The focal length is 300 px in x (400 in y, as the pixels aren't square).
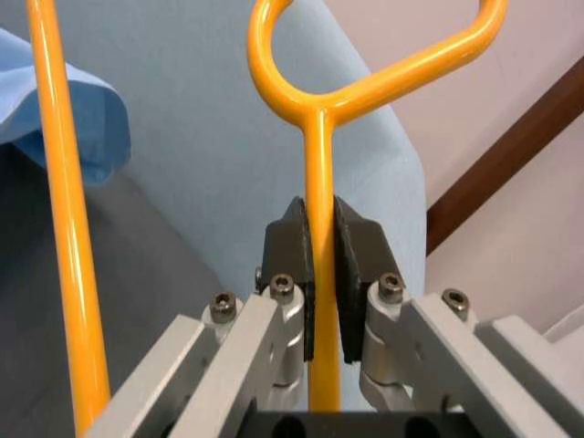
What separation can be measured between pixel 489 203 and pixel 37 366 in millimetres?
773

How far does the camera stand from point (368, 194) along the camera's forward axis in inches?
17.07

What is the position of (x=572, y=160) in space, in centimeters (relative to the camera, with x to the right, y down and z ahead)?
(58.2, -9.5, 59.7)

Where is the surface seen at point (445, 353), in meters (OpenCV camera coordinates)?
(0.033, 0.021, 0.061)

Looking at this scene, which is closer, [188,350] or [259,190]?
[188,350]

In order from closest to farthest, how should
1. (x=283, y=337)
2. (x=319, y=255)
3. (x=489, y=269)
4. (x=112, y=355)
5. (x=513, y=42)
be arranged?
(x=283, y=337), (x=319, y=255), (x=112, y=355), (x=513, y=42), (x=489, y=269)

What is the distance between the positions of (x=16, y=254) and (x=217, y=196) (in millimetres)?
272

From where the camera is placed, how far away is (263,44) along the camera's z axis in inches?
5.05

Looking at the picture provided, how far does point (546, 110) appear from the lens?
44.1cm

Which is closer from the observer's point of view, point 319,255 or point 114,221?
point 319,255

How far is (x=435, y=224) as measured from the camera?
0.520m

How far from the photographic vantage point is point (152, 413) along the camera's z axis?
0.058 meters

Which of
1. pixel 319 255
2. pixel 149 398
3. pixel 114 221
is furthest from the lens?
pixel 114 221

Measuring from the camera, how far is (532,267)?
2.202 feet

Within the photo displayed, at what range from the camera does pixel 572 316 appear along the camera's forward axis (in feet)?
2.157

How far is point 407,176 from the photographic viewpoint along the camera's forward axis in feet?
1.512

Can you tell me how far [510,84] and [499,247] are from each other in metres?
0.273

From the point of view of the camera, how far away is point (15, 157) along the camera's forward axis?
0.320m

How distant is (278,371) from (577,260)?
2.820ft

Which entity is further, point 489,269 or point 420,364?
point 489,269

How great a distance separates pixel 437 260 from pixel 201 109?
0.581 meters

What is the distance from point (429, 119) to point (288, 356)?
61.0 cm

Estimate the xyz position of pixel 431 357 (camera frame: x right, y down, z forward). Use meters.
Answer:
(0.032, 0.023, 0.066)
